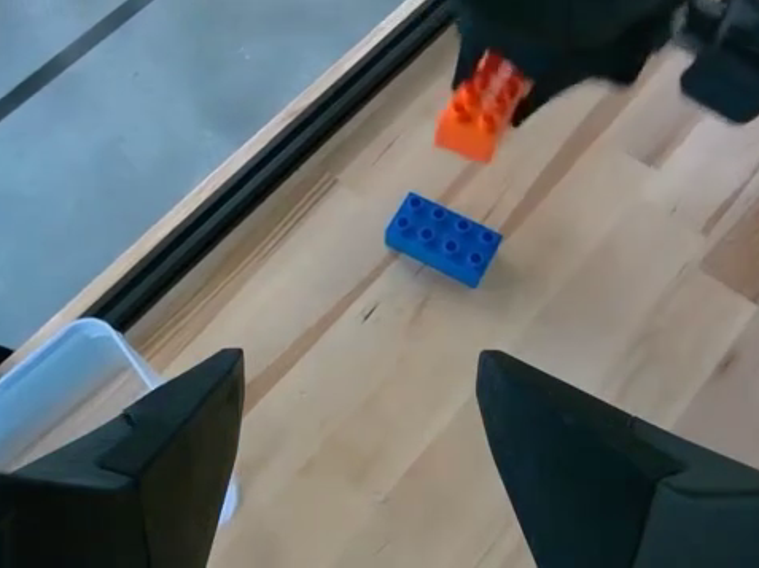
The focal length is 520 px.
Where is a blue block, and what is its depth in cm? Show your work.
Position in the image: (432, 233)
Edge pixels: (395, 216), (489, 263)
Span in the image = √((489 - 395)² + (263 - 216)²) = 105 px
Physical span ≈ 6.3 cm
Depth = focal length · physical span / span in the image = 520 · 6.3 / 105 = 31.2 cm
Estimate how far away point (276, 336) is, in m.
0.318
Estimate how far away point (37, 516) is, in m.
0.040
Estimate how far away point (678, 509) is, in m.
0.055
